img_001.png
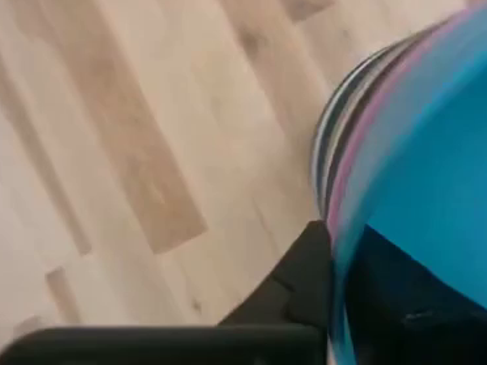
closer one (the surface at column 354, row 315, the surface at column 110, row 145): The surface at column 354, row 315
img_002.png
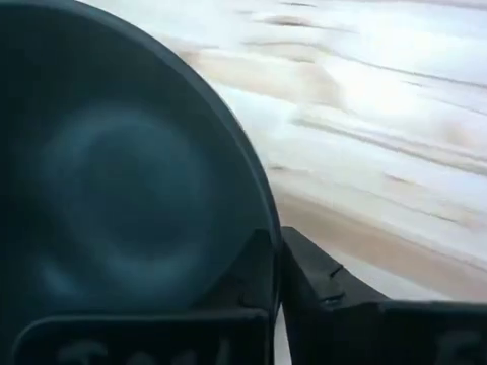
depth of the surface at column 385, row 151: 32.0 centimetres
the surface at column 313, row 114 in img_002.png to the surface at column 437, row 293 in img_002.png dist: 20.8 centimetres
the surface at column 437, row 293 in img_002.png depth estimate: 30.3 centimetres
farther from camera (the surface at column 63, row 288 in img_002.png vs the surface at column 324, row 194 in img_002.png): The surface at column 324, row 194 in img_002.png
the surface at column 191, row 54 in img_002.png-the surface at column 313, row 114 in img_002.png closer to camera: The surface at column 313, row 114 in img_002.png
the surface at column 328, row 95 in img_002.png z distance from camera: 34.3 centimetres
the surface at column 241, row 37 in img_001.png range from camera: 33.4 centimetres
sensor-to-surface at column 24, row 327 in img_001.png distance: 35.9 centimetres
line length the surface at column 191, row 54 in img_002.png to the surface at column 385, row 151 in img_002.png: 26.2 centimetres
